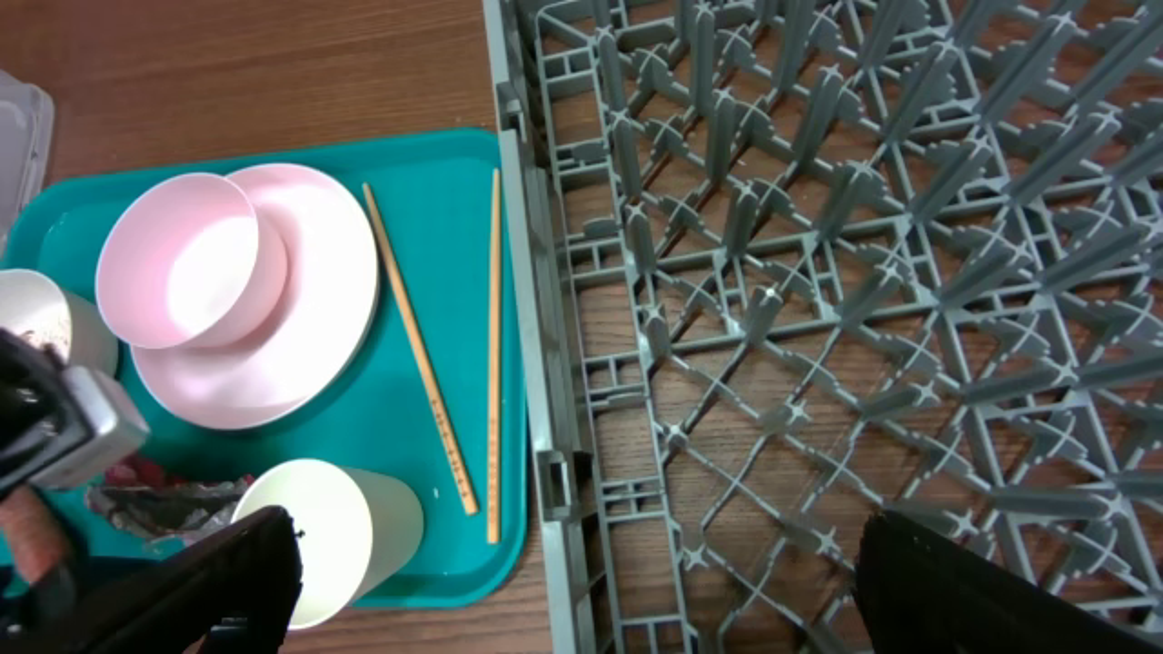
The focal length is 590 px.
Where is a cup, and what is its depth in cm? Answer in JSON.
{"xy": [353, 507], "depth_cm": 27.6}
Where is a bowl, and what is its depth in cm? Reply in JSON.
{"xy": [191, 266], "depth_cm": 42.5}
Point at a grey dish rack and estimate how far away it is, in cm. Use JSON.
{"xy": [838, 182], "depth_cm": 28.8}
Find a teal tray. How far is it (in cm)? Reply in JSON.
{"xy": [366, 427], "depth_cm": 37.6}
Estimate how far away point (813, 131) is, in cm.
32.3
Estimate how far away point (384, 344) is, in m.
0.388
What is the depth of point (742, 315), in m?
0.339
